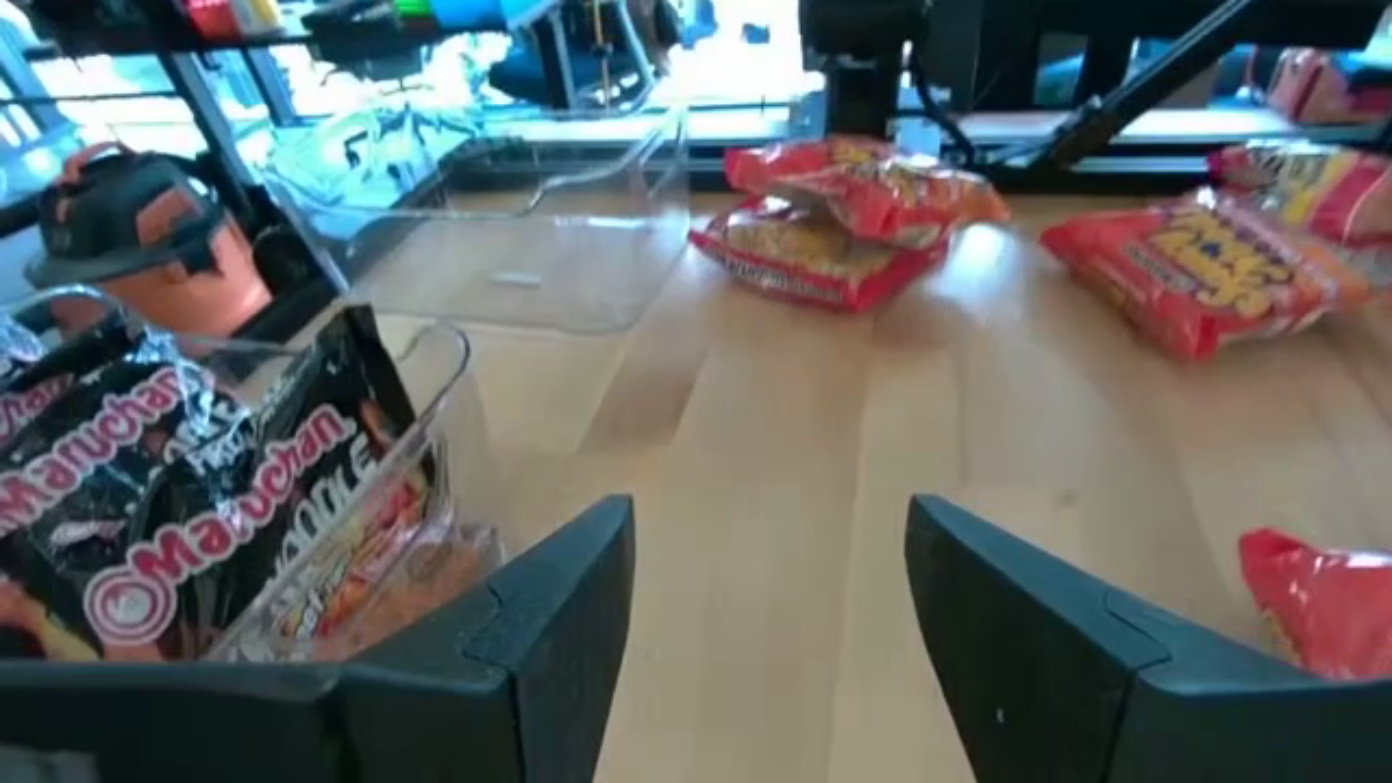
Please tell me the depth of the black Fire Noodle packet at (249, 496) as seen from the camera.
214 millimeters
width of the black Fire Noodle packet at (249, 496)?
45 millimeters
